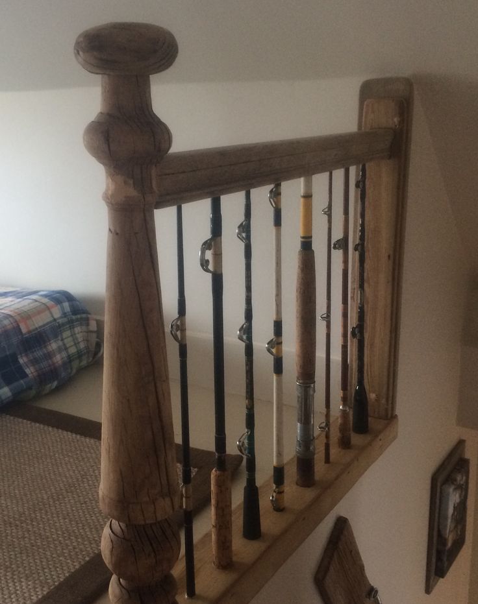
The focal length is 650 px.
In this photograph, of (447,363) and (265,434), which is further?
(447,363)

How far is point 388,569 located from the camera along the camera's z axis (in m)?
1.98

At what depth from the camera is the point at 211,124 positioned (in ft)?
6.44

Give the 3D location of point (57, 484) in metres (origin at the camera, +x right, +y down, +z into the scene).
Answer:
(-0.46, 0.46, 1.66)

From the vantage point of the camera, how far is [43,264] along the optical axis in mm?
2598

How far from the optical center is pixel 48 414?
2035 mm

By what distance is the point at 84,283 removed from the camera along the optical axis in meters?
2.50

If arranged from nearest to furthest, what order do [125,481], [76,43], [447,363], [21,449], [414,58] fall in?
[76,43] < [125,481] < [414,58] < [21,449] < [447,363]

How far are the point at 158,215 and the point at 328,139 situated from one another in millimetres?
960

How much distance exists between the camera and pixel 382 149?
5.11 ft

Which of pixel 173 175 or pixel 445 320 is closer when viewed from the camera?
pixel 173 175

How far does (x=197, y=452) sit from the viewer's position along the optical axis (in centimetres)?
176

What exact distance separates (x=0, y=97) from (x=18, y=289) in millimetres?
748

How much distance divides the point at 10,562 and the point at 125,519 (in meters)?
0.62

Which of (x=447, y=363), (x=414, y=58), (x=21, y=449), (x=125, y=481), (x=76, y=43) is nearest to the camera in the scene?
(x=76, y=43)

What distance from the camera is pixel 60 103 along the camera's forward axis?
2.35m

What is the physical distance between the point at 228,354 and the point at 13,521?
0.87 m

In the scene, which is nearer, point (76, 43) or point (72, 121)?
point (76, 43)

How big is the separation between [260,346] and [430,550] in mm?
972

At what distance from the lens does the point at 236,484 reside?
163 cm

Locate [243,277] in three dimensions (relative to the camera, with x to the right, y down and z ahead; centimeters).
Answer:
(1, -7, 200)

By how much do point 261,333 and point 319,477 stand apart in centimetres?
66

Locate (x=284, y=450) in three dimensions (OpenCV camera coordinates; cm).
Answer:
(12, 41, 178)
